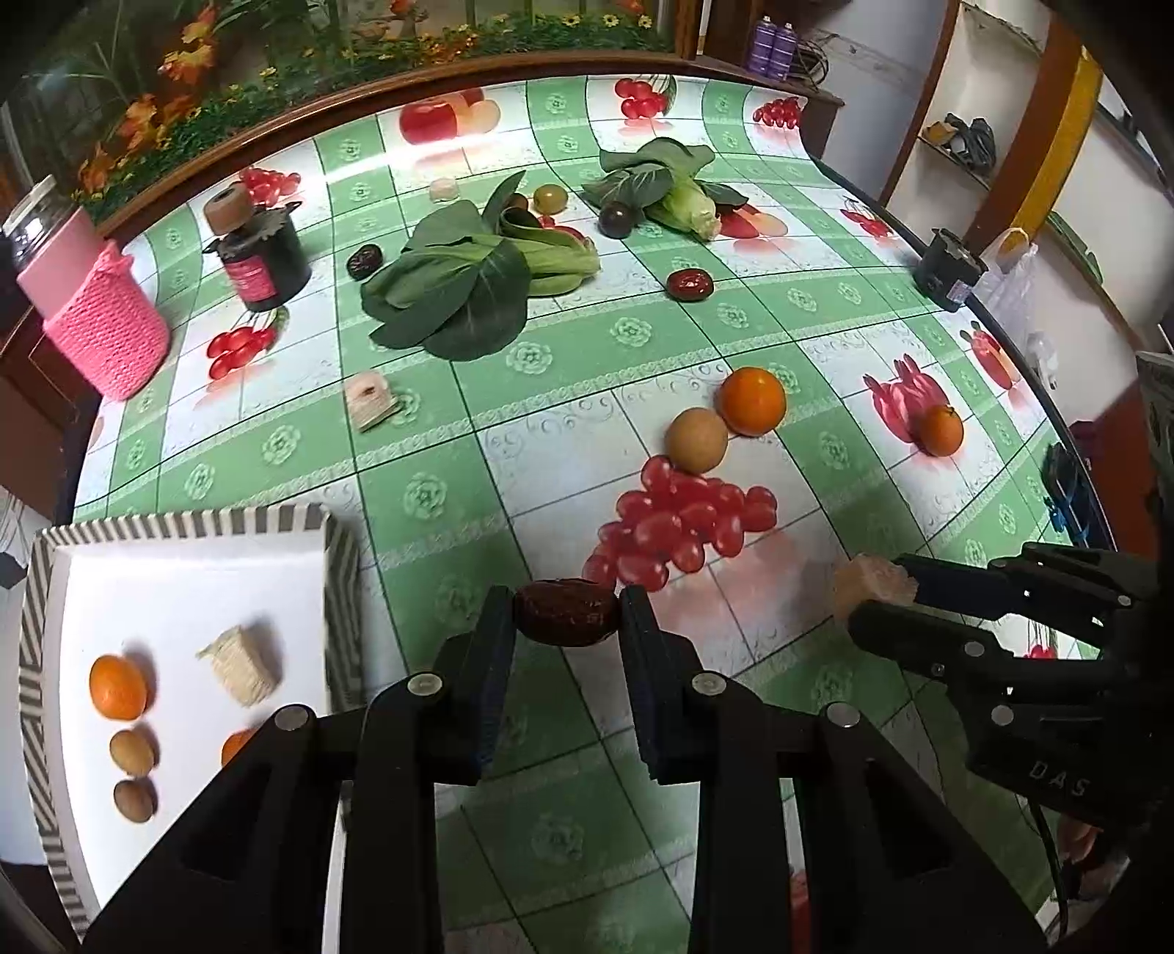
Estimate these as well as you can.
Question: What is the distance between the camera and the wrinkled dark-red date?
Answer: approximately 11.0 cm

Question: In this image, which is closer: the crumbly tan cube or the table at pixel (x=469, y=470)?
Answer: the crumbly tan cube

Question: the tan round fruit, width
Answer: approximately 2.9 cm

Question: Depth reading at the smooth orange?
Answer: approximately 18.8 cm

